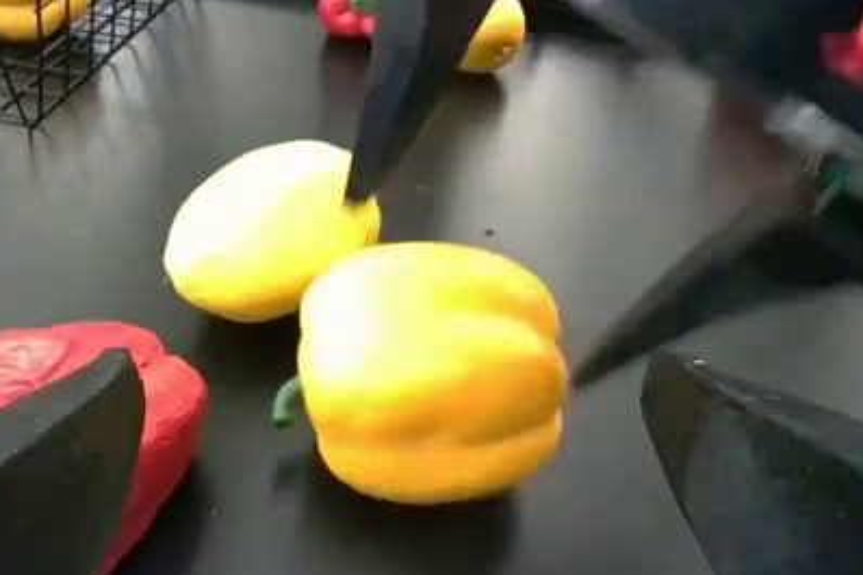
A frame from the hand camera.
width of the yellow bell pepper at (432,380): 7 cm
